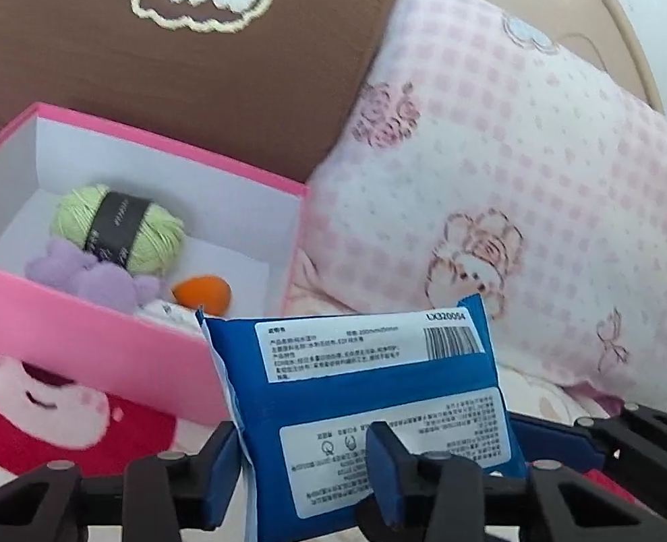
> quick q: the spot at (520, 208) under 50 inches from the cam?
yes
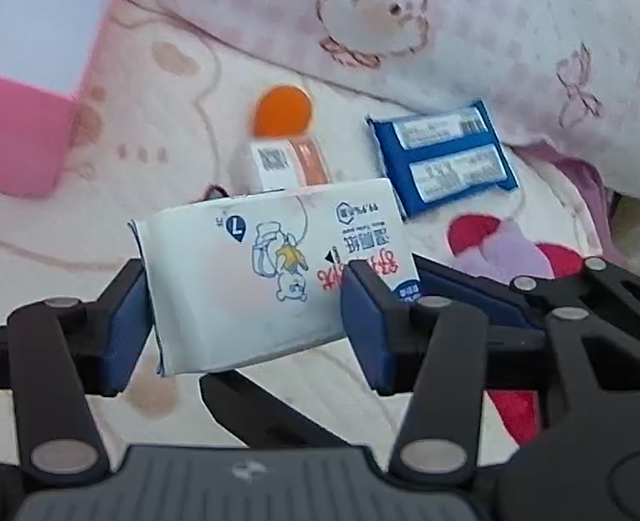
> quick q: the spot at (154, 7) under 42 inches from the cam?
yes
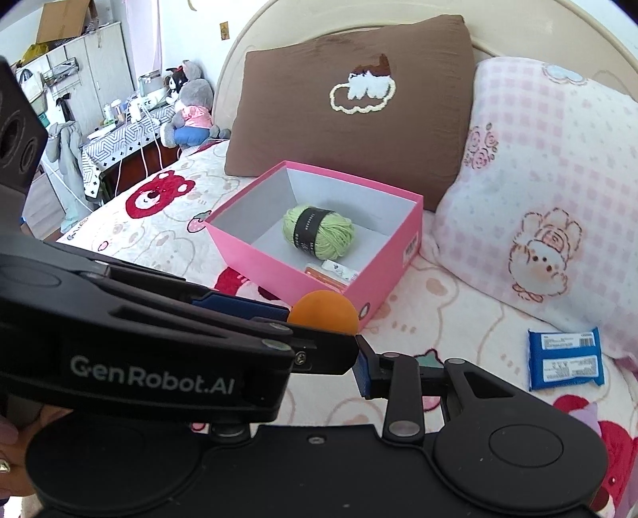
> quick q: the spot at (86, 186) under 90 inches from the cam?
yes
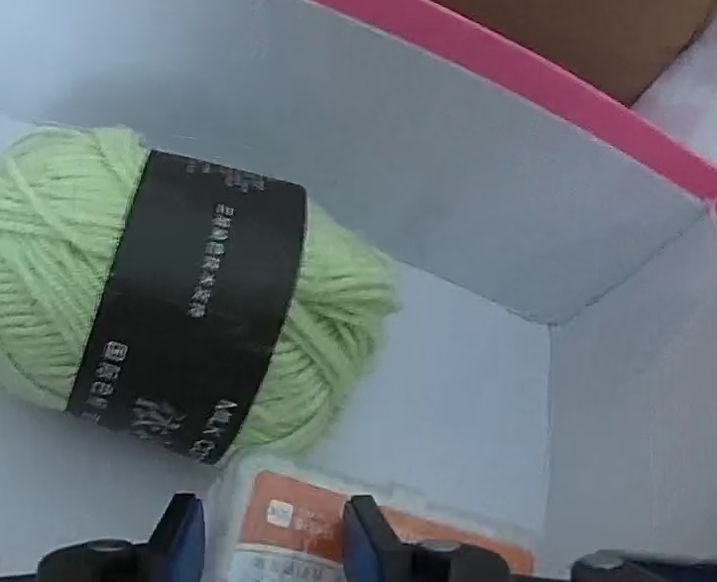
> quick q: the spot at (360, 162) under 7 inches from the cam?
no
